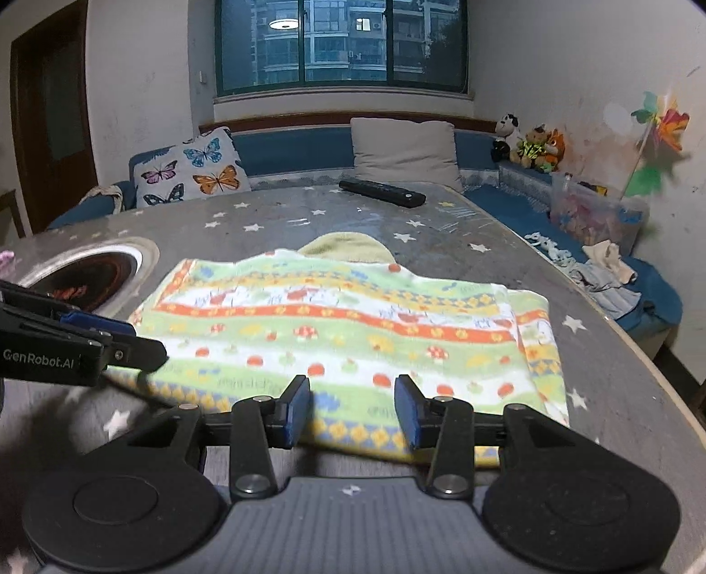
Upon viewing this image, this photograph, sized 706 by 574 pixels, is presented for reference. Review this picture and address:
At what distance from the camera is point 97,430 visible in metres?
0.148

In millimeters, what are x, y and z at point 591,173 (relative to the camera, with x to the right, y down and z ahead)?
(1182, -581, 1301)

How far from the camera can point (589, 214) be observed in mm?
1090

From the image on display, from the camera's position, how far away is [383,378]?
6.57 inches

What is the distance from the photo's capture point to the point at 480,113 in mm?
2299

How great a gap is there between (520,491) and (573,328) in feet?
0.794

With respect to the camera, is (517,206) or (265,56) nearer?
(517,206)

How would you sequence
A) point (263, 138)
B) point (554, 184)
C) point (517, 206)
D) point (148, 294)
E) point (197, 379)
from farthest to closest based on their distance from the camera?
point (263, 138) → point (517, 206) → point (554, 184) → point (148, 294) → point (197, 379)

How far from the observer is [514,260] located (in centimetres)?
34.1

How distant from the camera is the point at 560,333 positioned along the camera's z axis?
0.754 ft

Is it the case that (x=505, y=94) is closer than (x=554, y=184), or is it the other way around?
(x=554, y=184)

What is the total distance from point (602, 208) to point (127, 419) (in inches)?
57.37

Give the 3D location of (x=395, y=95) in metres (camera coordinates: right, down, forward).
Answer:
(0.324, -1.473, 2.283)

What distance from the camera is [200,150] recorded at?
1568mm

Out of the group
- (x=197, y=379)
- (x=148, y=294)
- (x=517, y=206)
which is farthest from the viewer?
(x=517, y=206)

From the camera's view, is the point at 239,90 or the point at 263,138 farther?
the point at 239,90

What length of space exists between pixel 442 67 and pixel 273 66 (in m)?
1.387

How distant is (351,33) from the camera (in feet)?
7.061

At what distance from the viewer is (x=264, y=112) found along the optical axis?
2.220 m

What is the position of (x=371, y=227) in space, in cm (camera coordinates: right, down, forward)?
(2.4, -7.4, 41.9)

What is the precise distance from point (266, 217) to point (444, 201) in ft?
0.931

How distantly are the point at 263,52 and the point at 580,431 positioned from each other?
115.30 inches

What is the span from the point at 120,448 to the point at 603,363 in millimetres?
279
